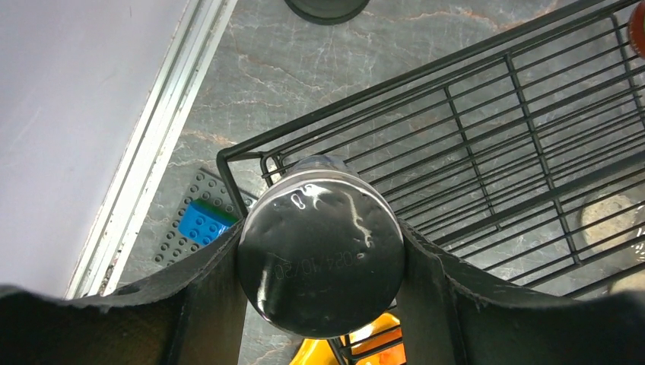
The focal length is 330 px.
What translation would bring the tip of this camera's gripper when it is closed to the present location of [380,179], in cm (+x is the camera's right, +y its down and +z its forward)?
(6.7, -2.4, 25.1)

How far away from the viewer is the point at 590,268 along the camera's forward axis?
0.423 m

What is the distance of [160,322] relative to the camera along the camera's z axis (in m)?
0.062

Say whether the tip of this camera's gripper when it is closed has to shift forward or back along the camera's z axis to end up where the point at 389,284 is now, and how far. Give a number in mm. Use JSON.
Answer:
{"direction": "back", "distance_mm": 37}

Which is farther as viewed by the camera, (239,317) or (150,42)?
(150,42)

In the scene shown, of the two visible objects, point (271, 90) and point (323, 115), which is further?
point (271, 90)

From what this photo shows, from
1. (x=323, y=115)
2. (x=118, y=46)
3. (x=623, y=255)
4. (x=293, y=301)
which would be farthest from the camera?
(x=623, y=255)

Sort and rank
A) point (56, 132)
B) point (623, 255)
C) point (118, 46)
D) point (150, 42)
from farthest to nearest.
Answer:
point (623, 255), point (150, 42), point (118, 46), point (56, 132)

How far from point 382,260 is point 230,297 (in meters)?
0.052

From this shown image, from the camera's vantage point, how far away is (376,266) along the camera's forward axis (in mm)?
111

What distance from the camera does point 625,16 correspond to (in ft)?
1.285

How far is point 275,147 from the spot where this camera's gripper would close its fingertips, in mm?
250

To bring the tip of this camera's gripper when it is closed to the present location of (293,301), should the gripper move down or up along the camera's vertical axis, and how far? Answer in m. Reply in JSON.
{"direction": "down", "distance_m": 0.021}

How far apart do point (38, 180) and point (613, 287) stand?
0.677 meters

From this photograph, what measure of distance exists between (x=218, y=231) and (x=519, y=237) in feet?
1.214

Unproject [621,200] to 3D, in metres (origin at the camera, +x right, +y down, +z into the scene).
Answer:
(0.375, 0.023, 0.414)

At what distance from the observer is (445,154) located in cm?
39.9

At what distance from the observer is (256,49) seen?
0.384m

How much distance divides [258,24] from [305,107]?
0.360 ft

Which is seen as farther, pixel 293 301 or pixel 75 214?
pixel 75 214

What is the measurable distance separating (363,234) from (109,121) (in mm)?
386

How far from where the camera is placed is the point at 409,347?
0.379 feet

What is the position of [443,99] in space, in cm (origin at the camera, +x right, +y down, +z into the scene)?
(13.9, -9.9, 39.3)

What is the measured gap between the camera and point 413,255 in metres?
0.109

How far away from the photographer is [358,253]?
0.362 ft

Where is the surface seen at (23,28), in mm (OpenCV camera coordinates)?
(-222, -113, 238)

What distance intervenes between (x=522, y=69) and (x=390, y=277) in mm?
392
